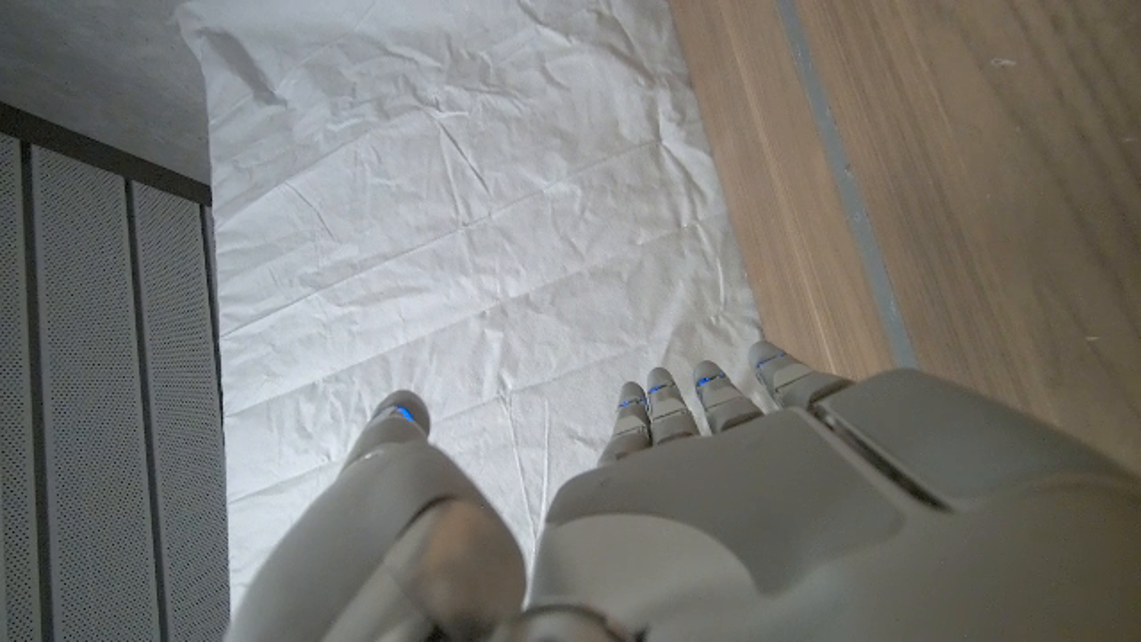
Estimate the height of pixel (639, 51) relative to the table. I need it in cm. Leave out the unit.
5.4
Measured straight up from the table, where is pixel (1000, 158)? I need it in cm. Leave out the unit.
0.0
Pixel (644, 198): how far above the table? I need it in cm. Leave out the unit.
9.6
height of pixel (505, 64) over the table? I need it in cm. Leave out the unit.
23.7
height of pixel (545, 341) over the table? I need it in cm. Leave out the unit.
26.2
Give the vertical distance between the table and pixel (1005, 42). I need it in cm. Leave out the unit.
0.0
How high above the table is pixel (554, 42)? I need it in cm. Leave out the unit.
16.0
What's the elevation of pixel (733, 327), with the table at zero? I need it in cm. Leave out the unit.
3.3
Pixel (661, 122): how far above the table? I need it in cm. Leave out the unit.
5.0
